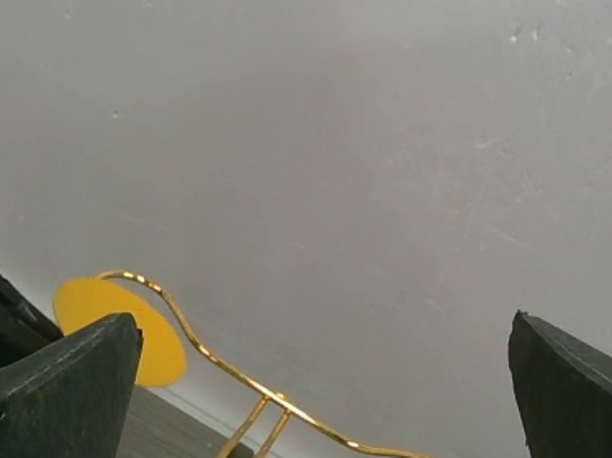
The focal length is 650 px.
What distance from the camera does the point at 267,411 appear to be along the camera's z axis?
2.142ft

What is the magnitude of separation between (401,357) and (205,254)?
206 mm

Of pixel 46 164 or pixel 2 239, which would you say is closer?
pixel 46 164

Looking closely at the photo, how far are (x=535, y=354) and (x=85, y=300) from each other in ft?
0.858

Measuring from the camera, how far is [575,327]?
53.1cm

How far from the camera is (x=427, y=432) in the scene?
2.007 feet

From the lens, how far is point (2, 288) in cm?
30.3

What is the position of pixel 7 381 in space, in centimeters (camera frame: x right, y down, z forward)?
(-4.7, 2.4, 10.1)

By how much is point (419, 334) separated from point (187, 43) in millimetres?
320

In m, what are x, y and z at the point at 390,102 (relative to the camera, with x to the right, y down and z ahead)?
(0.067, -0.099, 0.506)

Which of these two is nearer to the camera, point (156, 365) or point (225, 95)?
point (156, 365)

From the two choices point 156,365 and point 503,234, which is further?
point 503,234

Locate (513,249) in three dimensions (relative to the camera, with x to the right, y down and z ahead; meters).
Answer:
(0.170, 0.017, 0.522)

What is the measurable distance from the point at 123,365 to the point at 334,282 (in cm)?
44.2

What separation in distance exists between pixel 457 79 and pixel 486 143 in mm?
54

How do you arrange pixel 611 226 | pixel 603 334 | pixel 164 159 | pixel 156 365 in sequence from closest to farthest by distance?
pixel 156 365 < pixel 611 226 < pixel 603 334 < pixel 164 159

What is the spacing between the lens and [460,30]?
18.59 inches

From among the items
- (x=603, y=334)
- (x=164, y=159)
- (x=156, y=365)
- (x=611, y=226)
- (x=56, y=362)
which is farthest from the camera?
(x=164, y=159)

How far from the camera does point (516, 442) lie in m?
0.583

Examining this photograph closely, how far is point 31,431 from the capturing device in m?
0.098

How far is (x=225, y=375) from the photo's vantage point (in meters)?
0.651

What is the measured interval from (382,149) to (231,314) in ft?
0.730

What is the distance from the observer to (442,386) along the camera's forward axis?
0.588 metres
